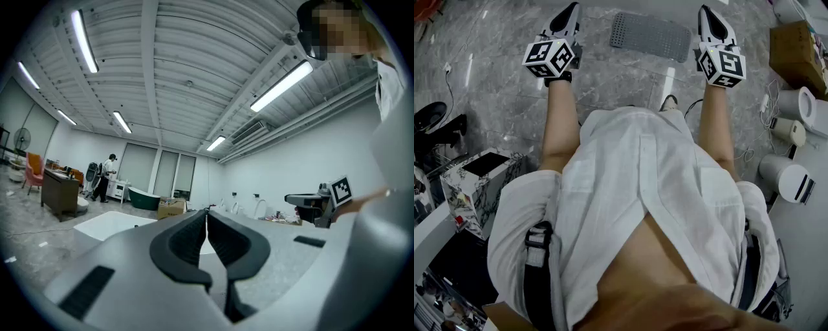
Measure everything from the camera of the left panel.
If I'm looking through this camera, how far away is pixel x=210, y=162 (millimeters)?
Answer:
5171 mm.
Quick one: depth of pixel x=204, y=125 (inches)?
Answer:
112.6 in.
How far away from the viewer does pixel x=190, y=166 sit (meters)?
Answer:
It's roughly 4.860 m from the lens.
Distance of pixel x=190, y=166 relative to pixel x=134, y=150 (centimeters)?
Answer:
I'd say 280.5 cm.
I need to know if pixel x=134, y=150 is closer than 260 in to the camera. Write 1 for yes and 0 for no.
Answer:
1
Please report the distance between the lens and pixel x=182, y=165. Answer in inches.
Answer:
185.7 in from the camera.
